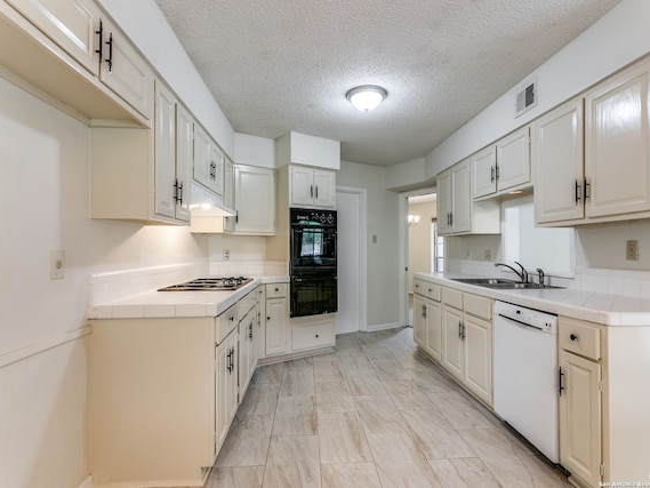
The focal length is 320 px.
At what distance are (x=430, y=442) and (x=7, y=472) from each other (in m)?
2.06

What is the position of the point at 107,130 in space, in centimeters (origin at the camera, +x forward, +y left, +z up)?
(166, 111, 58)

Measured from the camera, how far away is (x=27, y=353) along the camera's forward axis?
1292 mm

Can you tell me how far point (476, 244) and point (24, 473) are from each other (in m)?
3.84

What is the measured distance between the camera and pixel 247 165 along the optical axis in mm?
3587

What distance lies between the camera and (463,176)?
11.1ft

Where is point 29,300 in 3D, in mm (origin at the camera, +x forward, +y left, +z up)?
(1326, 1208, -229)

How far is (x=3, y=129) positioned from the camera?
1225 millimetres

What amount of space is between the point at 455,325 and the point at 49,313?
275 centimetres

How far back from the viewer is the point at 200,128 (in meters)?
2.47

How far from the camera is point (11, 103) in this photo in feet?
4.11

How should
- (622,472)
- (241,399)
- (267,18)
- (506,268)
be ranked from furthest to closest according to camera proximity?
(506,268) > (241,399) > (267,18) > (622,472)

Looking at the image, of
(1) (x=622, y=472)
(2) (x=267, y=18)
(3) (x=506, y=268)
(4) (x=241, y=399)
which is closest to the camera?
(1) (x=622, y=472)

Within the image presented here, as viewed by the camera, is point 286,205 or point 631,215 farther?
point 286,205

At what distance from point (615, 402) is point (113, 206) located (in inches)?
102

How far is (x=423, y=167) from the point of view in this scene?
14.3ft

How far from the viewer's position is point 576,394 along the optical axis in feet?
5.16

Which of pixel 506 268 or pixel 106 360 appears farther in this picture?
pixel 506 268

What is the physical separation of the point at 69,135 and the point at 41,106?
168 mm

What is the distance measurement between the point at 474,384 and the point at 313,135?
2.90 m

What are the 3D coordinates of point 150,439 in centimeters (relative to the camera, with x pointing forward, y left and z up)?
(167, 91, -101)

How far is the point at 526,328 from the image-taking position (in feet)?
6.26

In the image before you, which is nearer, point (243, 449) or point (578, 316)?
point (578, 316)
